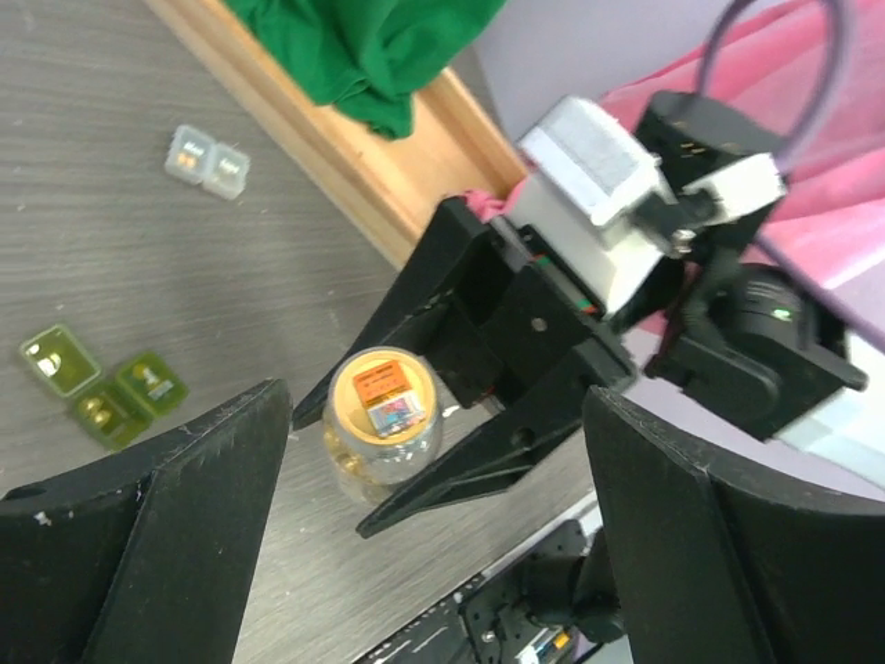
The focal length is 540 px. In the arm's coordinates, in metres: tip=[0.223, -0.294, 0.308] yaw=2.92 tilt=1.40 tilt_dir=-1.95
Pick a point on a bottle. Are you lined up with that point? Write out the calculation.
Bottle: at (383, 415)
Spot straight below the gripper: (135, 507)
Offset right in the picture ~ 0.016 m
Offset up in the picture ~ 0.008 m
Picture right, in the arm's axes = (cos(yaw), sin(yaw)) = (cos(2.92), sin(2.92)) = (-0.976, 0.220)
Picture up, in the arm's axes = (-sin(yaw), cos(yaw)) = (-0.220, -0.976)
Move = offset right * picture right + offset up * picture up = 0.016 * (-0.976, 0.220) + 0.008 * (-0.220, -0.976) = (-0.017, -0.004) m
Target = tip + move = (0.223, -0.294) + (-0.017, -0.004) = (0.206, -0.298) m
Distance to move = sqrt((-0.017)**2 + (-0.004)**2) = 0.017 m
Lined up (within 0.02 m)? 0.017 < 0.02, so yes
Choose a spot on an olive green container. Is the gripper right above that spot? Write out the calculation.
Olive green container: at (100, 388)
Spot straight below the gripper: (135, 507)
Offset right in the picture ~ -0.041 m
Offset up in the picture ~ 0.065 m
Picture right, in the arm's axes = (cos(yaw), sin(yaw)) = (cos(2.92), sin(2.92)) = (-0.976, 0.220)
Picture up, in the arm's axes = (-sin(yaw), cos(yaw)) = (-0.220, -0.976)
Move = offset right * picture right + offset up * picture up = -0.041 * (-0.976, 0.220) + 0.065 * (-0.220, -0.976) = (0.026, -0.072) m
Target = tip + move = (0.223, -0.294) + (0.026, -0.072) = (0.249, -0.366) m
Distance to move = sqrt(0.026**2 + (-0.072)**2) = 0.077 m
Lined up (within 0.02 m)? 0.077 >= 0.02, so no
